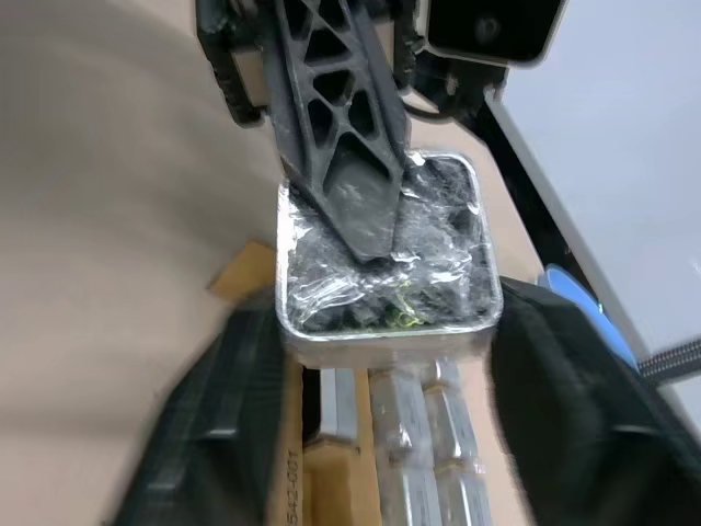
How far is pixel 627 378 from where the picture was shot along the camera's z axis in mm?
62

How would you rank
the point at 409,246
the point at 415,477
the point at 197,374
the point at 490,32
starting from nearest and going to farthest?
the point at 197,374 < the point at 409,246 < the point at 490,32 < the point at 415,477

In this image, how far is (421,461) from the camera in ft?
0.715

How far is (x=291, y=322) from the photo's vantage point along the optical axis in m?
0.083

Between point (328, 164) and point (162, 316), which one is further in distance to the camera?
point (162, 316)

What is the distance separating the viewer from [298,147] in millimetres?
89

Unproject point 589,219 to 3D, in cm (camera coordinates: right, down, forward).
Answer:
(46.6, -7.7, 81.7)

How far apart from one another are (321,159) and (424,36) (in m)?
0.096

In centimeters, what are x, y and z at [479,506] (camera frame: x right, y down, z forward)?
(7.0, 12.9, 22.4)

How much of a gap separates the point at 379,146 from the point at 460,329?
40mm

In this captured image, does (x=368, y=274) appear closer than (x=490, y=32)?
Yes

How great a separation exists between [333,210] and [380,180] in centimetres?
1.2

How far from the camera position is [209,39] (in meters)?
0.112

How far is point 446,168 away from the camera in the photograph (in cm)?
9.5

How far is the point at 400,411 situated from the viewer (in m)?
0.226

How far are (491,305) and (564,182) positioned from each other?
2.938 ft

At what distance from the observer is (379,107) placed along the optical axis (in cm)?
9.2

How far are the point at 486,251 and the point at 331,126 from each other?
0.041m

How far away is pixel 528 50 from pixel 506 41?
1.0 cm

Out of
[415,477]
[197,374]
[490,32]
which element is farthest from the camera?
[415,477]

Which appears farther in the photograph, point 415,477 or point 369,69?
point 415,477

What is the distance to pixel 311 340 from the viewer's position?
0.082 m

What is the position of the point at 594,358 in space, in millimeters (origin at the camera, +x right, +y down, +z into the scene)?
(38, 15, 65)
